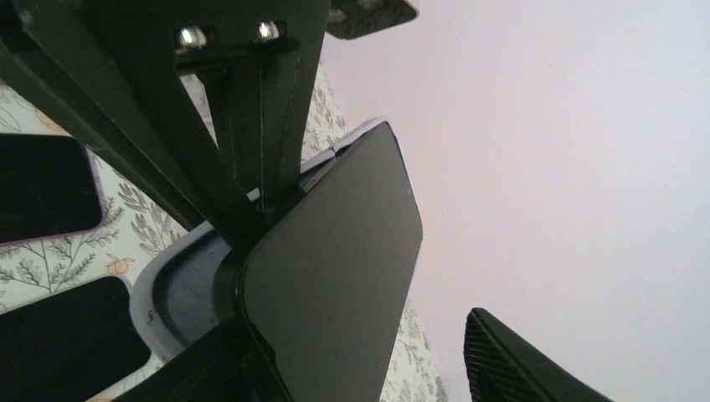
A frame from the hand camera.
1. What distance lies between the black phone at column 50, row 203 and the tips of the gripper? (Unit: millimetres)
253
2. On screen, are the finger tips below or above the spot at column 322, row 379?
above
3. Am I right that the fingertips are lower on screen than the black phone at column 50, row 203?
yes
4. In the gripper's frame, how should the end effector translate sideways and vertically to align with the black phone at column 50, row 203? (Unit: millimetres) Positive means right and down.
(-210, 30)
